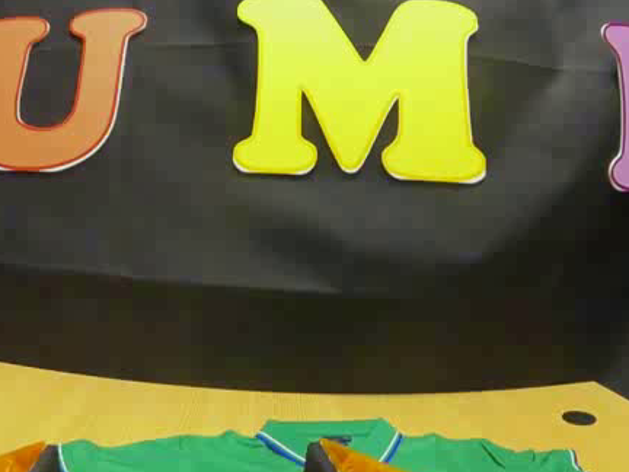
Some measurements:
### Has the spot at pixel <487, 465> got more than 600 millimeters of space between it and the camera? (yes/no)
No.

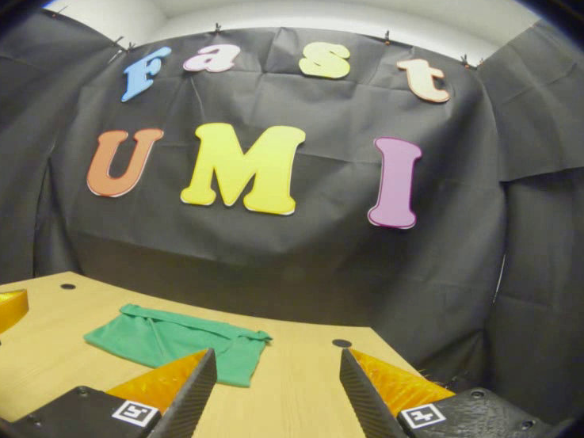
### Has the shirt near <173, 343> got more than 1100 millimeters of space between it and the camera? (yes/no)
No.

